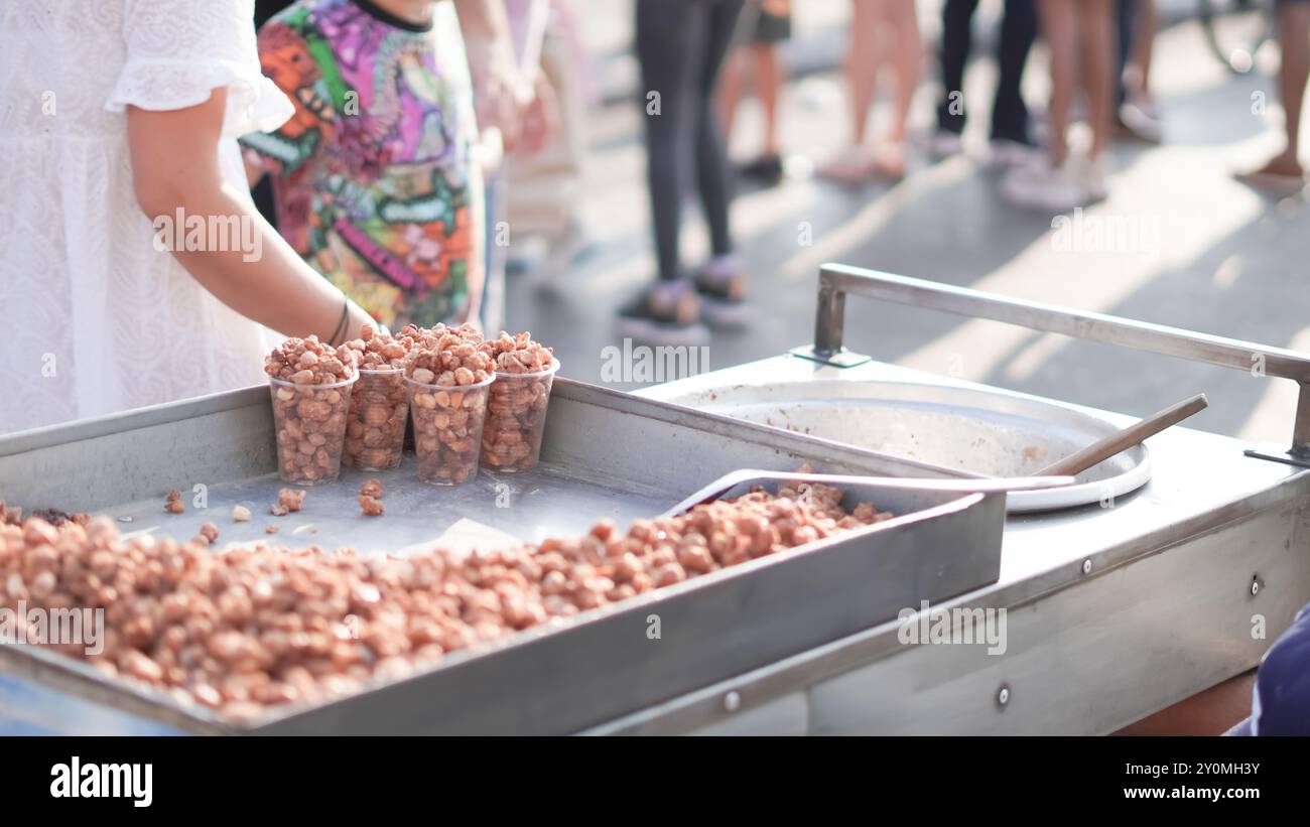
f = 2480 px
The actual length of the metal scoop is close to 0.35 meters.
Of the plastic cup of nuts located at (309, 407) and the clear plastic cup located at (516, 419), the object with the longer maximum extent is the plastic cup of nuts.
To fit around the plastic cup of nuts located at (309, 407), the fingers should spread 0.07 meters.
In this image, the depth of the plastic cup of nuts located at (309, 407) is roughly 2.28 meters.
